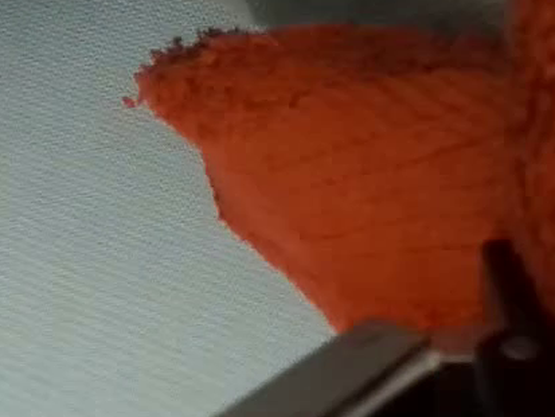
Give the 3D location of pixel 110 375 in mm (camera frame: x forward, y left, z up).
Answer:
(646, 104, -107)

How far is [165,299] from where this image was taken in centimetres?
62.6

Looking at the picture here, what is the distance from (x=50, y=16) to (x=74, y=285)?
0.164 metres

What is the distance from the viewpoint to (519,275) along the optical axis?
0.460 ft

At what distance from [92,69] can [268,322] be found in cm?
18.7

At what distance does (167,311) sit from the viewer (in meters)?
0.628

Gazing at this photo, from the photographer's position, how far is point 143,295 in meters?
0.626

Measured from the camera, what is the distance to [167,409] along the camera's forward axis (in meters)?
0.650

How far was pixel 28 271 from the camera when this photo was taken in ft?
2.051

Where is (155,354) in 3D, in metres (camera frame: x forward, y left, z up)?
(0.638, 0.076, -0.092)

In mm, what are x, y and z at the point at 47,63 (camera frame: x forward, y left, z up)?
(582, 129, 83)

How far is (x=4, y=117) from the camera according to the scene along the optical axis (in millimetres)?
593

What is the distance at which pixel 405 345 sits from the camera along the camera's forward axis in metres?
0.126

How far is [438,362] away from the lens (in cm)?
12.2
